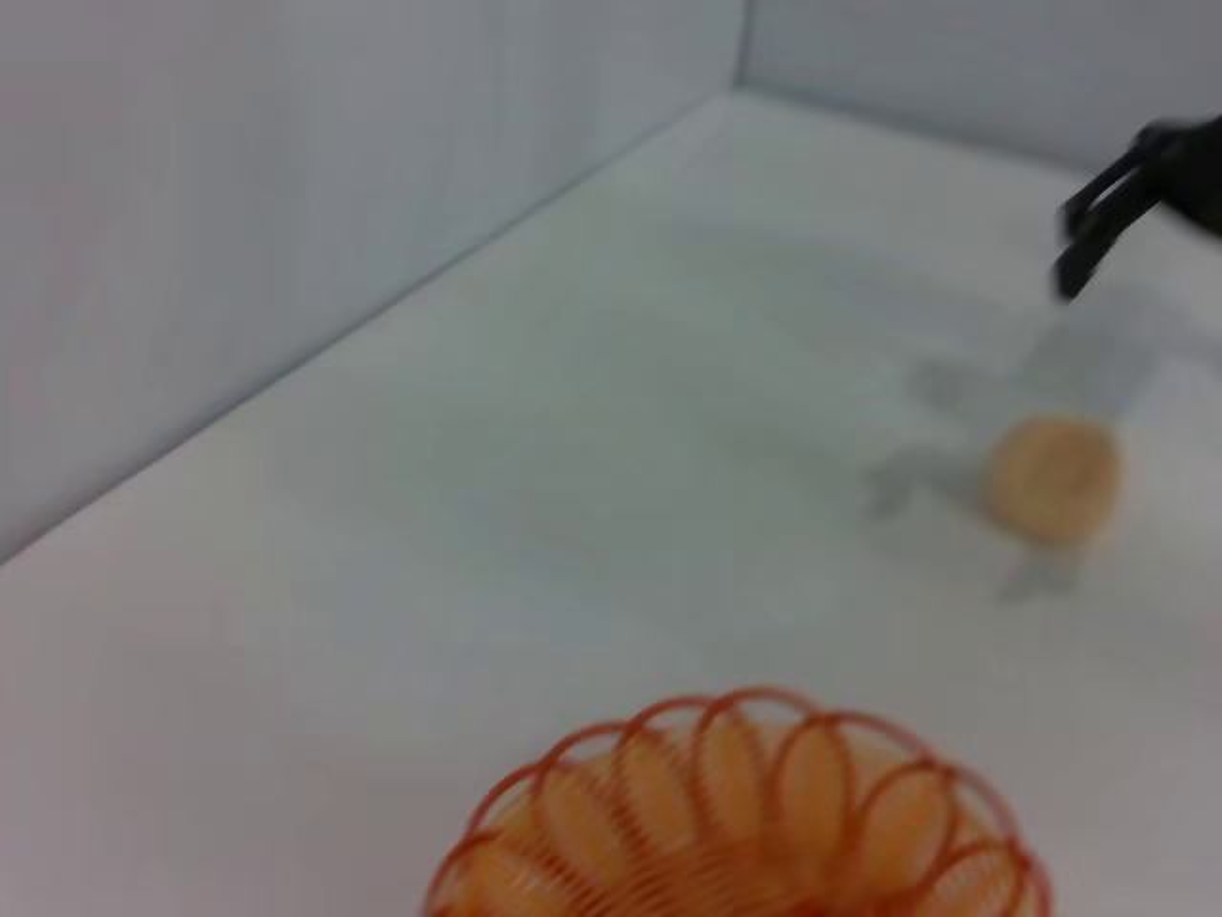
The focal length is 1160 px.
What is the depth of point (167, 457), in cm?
54.2
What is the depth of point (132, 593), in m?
0.47
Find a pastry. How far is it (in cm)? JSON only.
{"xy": [1051, 480], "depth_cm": 53.6}
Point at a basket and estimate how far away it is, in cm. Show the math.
Location: (745, 824)
Opposite edges: (482, 802), (1001, 802)
Apparent size = 1001 - 482 = 519 px
True size ≈ 18.9 cm
Depth = focal length × true size / apparent size = 1160 × 18.9 / 519 = 42.2 cm
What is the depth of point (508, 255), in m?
0.73
